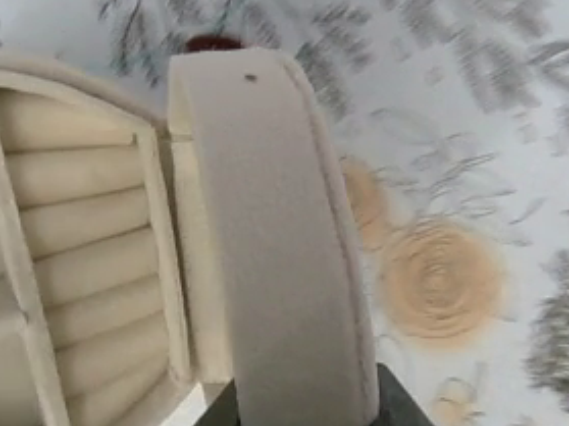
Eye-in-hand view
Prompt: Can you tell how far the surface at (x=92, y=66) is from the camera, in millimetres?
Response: The surface at (x=92, y=66) sits about 258 millimeters away.

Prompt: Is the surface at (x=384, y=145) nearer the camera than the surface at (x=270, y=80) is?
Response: No

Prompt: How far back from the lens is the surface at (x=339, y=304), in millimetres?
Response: About 107 millimeters.

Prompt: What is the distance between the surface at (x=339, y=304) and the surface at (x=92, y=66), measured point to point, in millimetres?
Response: Roughly 175 millimeters in a straight line.

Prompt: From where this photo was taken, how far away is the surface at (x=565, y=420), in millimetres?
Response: About 252 millimeters from the camera.

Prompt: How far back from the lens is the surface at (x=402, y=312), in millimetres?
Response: Close to 254 millimeters.

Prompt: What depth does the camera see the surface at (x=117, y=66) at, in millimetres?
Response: Around 258 millimeters.

